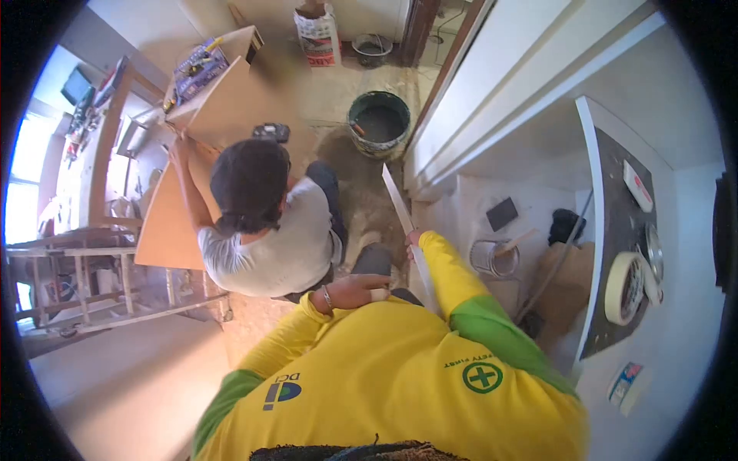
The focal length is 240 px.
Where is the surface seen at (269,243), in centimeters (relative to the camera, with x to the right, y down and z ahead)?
(-25.3, 2.9, 55.6)

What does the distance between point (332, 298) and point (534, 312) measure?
649 millimetres

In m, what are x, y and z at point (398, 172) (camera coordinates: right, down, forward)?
(0.163, -0.356, 1.374)

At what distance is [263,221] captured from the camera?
481mm

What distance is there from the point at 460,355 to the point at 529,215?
0.66 m

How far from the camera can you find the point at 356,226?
52.61 inches

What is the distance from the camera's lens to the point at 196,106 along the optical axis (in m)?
0.65

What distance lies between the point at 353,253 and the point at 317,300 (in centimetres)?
91.4

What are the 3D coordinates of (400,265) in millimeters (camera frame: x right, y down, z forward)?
(170, 191, 1359)

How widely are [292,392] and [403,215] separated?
2.025 feet

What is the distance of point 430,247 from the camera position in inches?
21.42

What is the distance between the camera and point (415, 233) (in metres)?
0.64

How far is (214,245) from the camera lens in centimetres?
59.4

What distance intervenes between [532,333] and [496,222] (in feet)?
1.33

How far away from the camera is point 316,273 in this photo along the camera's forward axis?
78.5 cm

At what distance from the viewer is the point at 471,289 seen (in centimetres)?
41.5

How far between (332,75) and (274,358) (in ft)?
5.83

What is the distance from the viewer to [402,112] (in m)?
1.17
